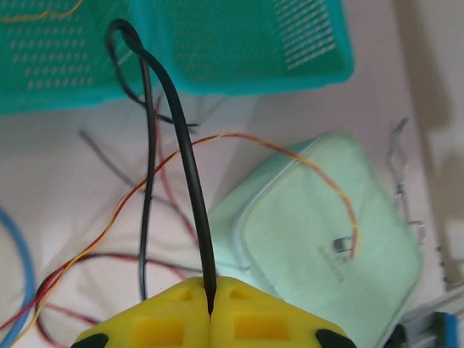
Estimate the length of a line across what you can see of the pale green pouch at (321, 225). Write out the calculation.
Physical span ≈ 27.9 cm
Opposite edges: (243, 181), (417, 281)
Span in the image = √((417 - 243)² + (281 - 181)²) = 201 px
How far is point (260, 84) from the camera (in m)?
0.36
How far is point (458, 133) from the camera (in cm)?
64.1
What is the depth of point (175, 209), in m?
0.41
